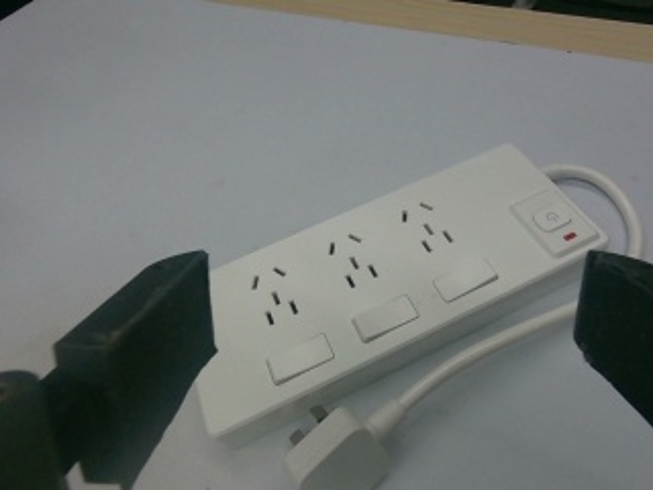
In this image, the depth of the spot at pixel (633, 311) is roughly 8 centimeters.
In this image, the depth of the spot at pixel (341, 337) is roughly 21 centimeters.
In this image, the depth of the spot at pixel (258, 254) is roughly 25 centimeters.
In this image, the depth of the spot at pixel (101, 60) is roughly 45 centimeters.
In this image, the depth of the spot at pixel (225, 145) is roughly 34 centimeters.
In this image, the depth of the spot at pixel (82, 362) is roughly 6 centimeters.
